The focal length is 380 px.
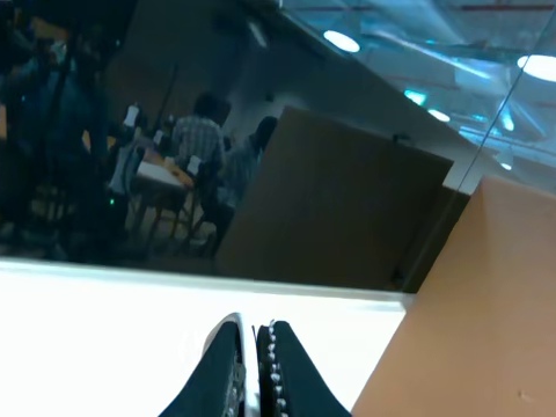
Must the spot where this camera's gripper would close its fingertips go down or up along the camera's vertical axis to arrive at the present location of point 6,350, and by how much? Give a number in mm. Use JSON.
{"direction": "down", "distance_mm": 145}

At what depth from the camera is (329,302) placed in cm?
82.3

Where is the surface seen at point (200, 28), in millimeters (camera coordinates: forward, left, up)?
(504, 105, 244)

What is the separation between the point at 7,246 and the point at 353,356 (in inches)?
31.73

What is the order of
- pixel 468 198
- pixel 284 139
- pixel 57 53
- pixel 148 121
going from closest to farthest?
pixel 57 53 → pixel 148 121 → pixel 284 139 → pixel 468 198

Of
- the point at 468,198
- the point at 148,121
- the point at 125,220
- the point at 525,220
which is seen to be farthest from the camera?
the point at 468,198

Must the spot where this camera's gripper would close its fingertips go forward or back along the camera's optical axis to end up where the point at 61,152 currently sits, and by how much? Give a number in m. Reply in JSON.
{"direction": "forward", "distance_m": 0.378}

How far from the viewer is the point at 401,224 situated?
0.90 meters

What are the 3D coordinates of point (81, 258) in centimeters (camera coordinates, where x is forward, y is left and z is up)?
(53.1, 28.7, -7.4)

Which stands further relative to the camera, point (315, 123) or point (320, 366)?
point (320, 366)

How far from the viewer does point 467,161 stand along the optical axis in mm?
936

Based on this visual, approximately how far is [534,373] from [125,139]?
912 mm

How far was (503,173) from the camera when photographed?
0.99 m

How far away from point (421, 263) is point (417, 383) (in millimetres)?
305

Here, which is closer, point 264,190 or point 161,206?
point 161,206

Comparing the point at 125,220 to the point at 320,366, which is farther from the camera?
the point at 320,366

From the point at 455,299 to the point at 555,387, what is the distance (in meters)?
0.24

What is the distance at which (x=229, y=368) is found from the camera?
70 mm

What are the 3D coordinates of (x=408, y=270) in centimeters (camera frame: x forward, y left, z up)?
(98.5, -33.2, -15.9)

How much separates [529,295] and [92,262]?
875 millimetres

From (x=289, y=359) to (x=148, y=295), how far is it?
20.50 inches

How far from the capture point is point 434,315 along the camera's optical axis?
38.21 inches

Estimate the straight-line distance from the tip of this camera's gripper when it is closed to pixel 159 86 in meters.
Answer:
0.48

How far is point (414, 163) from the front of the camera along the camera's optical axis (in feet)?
2.75

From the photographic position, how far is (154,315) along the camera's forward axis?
0.56 m

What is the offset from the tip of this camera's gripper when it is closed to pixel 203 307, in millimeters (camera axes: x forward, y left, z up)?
(519, 117, -129)

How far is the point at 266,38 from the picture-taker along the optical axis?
0.56 m
